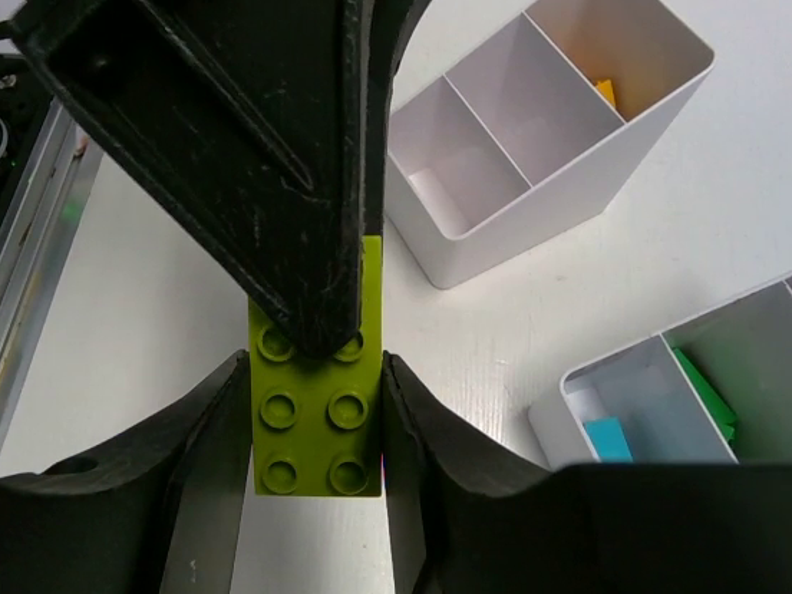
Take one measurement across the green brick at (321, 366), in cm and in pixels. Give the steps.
Actual span ≈ 3.0 cm
Opposite edges: (251, 366), (380, 366)
Span in pixels = 380 − 251 = 129 px
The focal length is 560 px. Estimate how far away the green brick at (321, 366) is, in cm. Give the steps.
Distance = focal length × actual span / span in pixels = 560 × 3.0 / 129 = 13.0 cm
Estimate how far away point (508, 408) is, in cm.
34.4
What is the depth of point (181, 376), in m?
0.36
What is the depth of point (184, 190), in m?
0.10
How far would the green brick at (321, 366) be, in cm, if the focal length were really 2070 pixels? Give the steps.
Distance = focal length × actual span / span in pixels = 2070 × 3.0 / 129 = 48.1 cm
